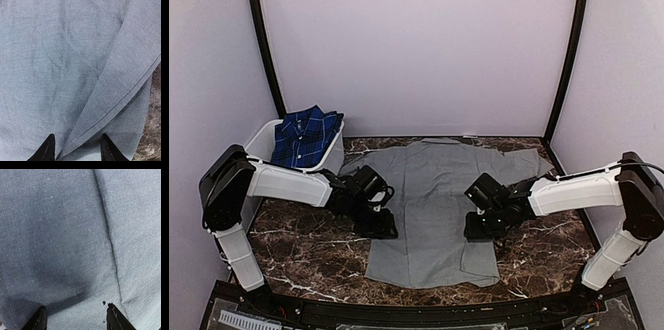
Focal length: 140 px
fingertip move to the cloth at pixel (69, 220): left 5 millimetres, up 61 millimetres, forward 21 millimetres
